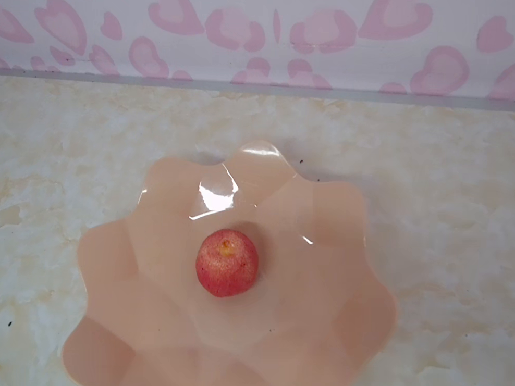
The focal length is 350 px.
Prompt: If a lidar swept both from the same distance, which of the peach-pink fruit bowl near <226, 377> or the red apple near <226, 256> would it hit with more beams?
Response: the peach-pink fruit bowl

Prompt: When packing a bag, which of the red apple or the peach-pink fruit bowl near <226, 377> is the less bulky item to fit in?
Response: the red apple

